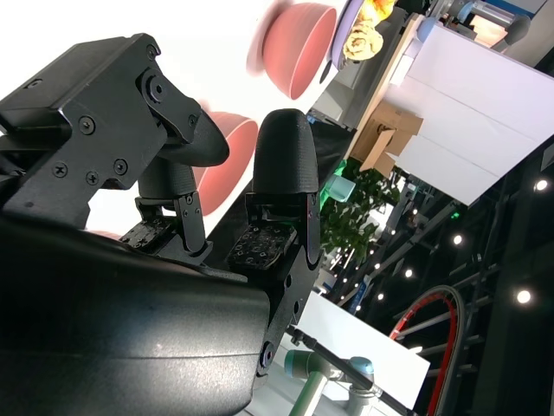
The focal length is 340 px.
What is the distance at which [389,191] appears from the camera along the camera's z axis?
3.858 meters

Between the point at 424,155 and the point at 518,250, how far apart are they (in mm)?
2061

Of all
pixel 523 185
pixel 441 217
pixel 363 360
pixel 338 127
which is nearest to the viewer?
pixel 338 127

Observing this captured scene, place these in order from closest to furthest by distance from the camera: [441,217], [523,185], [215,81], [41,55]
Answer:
[41,55] → [215,81] → [523,185] → [441,217]

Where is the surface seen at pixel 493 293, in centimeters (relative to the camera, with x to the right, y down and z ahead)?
(239.1, 92.5, 377.0)

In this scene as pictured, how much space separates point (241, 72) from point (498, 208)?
475.8cm

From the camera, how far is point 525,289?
11.071 ft

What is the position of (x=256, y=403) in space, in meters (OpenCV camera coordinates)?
(-0.137, 1.158, 2.035)

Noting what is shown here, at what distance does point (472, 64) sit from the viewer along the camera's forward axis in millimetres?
1963

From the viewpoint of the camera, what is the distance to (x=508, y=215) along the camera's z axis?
4.085 meters

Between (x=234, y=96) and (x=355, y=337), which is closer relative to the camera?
(x=234, y=96)

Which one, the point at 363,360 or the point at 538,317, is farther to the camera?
the point at 538,317

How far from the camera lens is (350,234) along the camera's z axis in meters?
3.824

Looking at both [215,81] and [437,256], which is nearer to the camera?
[215,81]

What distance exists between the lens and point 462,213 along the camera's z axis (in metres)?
4.985

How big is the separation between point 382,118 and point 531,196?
8.949ft

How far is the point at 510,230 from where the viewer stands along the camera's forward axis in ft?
12.908

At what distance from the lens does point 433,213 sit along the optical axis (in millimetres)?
5169

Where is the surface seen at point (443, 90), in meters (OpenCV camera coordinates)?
(1.036, -0.757, 2.139)

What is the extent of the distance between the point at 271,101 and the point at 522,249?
159.94 inches

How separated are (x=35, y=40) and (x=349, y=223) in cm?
370.1

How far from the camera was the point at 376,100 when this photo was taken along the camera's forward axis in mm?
2066

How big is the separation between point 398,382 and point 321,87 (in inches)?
75.52
